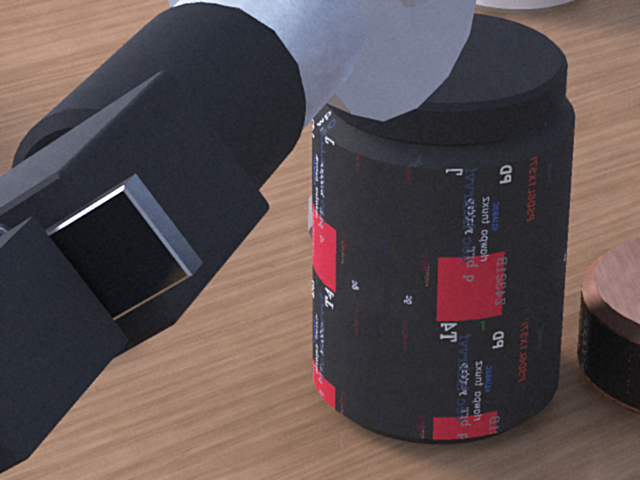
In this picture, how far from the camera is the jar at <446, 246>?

Roughly 67.5 centimeters from the viewpoint.

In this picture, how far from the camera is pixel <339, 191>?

Roughly 68.5 centimeters from the viewpoint.

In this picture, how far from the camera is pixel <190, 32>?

Roughly 49.6 centimeters from the viewpoint.

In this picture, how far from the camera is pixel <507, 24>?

Roughly 71.3 centimeters from the viewpoint.

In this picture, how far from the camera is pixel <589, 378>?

Roughly 74.4 centimeters from the viewpoint.

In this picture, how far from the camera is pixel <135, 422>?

Roughly 72.9 centimeters from the viewpoint.

